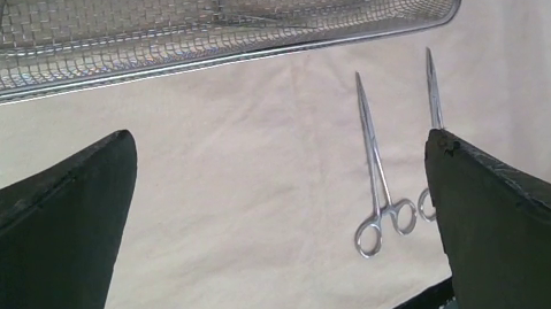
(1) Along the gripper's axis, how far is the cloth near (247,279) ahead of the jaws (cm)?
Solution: 3.7 cm
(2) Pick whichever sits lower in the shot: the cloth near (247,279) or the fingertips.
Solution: The cloth near (247,279)
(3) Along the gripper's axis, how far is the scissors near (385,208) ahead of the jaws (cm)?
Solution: 10.8 cm
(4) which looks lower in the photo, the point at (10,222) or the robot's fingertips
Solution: The point at (10,222)
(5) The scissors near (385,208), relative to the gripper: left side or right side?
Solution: Right
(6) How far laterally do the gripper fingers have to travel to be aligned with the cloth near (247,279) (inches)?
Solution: 1.0 in to the left
